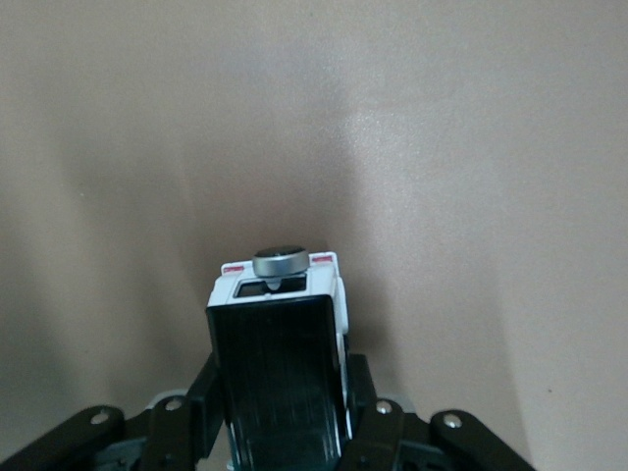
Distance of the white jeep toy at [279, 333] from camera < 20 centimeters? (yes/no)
yes
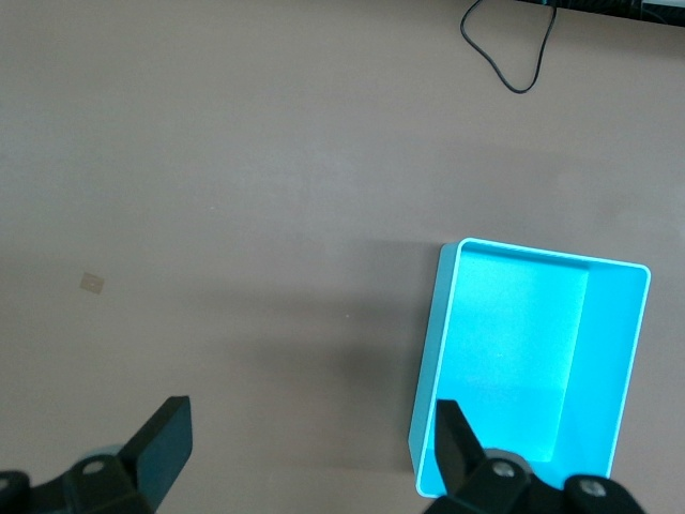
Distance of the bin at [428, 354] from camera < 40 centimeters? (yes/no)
no
